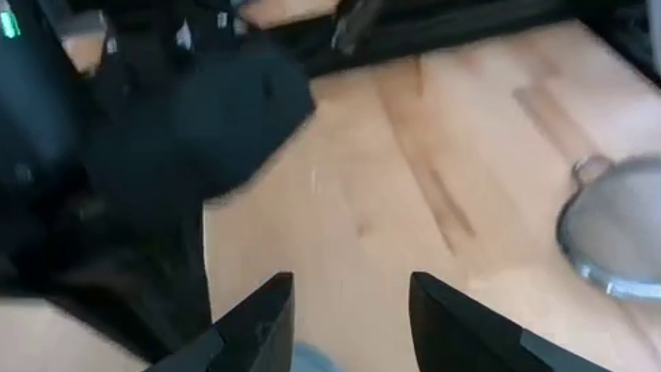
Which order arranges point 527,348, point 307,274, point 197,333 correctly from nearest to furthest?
point 527,348 → point 197,333 → point 307,274

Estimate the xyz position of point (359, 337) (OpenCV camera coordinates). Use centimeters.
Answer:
(1.5, 7.9, 22.6)

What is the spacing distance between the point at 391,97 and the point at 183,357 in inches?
12.33

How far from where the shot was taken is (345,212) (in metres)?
0.282

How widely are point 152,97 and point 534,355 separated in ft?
0.301

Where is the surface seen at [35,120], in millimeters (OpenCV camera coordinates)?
(-78, -17, 113)

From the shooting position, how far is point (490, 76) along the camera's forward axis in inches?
13.99

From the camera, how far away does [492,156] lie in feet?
0.983

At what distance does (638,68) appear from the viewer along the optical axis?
35.3 centimetres

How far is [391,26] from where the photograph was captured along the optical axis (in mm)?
390

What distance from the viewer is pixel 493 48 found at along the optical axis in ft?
1.246

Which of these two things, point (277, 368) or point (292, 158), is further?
point (292, 158)

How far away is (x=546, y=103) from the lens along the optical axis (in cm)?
32.8

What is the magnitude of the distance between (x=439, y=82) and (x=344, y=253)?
173mm

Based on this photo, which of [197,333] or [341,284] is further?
[341,284]

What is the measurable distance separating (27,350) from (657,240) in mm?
342

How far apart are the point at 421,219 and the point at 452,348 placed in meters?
0.195

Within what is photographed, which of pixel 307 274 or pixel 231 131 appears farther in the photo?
pixel 307 274

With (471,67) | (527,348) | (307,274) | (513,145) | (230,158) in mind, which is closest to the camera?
(527,348)

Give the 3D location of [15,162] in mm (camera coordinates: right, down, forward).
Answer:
(-81, -6, 109)

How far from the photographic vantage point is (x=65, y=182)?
0.124 m

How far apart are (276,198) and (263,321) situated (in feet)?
0.728

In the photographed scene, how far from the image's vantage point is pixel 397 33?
0.384 m
